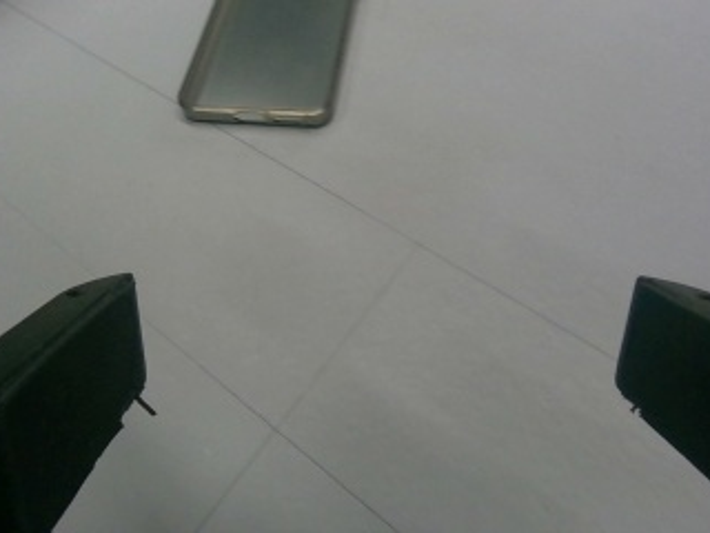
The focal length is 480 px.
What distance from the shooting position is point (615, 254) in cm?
19.4

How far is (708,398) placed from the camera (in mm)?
76

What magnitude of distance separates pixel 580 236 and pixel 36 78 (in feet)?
0.971

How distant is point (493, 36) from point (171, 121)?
172 millimetres

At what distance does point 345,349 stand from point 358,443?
0.113ft

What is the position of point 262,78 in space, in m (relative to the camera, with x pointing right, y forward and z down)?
(-0.047, 0.245, -0.096)

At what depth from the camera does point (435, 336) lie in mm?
186

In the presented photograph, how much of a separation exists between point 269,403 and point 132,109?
0.174m

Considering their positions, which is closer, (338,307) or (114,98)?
(338,307)

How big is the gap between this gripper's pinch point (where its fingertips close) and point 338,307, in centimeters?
8.2

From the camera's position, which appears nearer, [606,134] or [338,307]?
[338,307]

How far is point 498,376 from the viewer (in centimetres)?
17.7

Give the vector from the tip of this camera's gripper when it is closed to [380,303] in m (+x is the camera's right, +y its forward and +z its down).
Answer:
(0.006, 0.080, 0.008)

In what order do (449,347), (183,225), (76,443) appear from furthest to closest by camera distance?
(183,225) > (449,347) > (76,443)

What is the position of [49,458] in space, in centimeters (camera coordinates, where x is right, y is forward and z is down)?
(-4.1, 6.3, 2.6)

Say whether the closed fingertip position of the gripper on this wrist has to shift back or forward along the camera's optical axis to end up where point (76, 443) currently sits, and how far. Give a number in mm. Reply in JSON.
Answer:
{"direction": "back", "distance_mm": 44}

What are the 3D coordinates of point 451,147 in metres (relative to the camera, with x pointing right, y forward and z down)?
(0.044, 0.223, -0.054)

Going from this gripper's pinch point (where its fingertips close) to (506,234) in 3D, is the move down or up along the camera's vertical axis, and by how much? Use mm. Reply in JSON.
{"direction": "up", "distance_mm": 20}

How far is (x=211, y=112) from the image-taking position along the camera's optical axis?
23.8 centimetres

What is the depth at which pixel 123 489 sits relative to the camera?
0.556ft

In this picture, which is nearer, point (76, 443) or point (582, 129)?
point (76, 443)

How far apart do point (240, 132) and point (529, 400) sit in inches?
6.94

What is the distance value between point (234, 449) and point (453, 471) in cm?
7.8

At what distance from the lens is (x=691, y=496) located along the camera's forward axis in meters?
0.157

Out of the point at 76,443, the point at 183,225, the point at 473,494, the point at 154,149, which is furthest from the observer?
the point at 154,149

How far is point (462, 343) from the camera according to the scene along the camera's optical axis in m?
0.184

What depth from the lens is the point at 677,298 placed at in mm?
82
